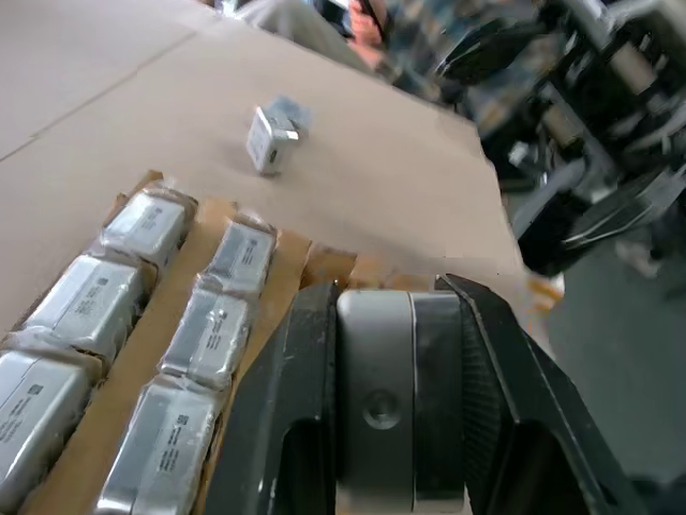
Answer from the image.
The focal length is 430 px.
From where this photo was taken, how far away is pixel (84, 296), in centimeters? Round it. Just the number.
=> 16
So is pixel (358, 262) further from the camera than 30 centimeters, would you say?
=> no
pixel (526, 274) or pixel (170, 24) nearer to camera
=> pixel (526, 274)
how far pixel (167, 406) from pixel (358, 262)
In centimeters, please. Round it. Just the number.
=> 13
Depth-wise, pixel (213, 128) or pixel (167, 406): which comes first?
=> pixel (167, 406)
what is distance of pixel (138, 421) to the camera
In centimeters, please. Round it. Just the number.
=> 13
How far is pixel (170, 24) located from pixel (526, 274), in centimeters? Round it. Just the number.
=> 47
